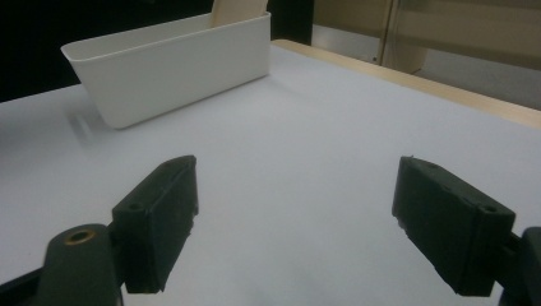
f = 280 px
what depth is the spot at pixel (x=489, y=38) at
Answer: Approximately 121.3 centimetres.
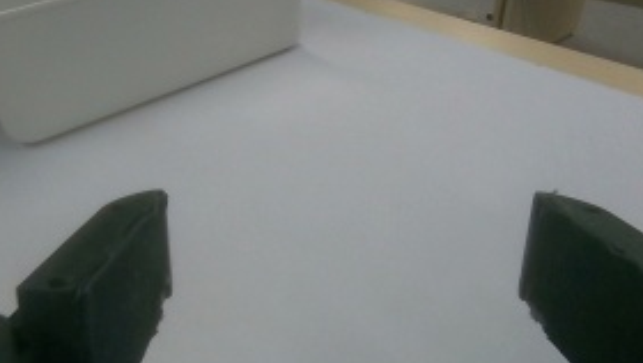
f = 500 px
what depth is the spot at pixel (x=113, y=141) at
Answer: Approximately 34.8 centimetres.
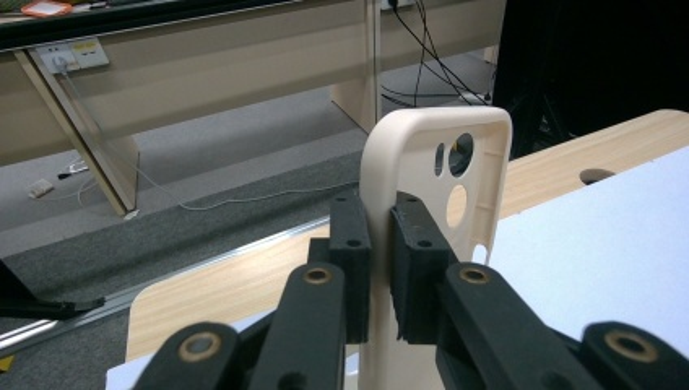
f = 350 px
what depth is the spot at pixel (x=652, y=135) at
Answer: Approximately 49.1 centimetres.
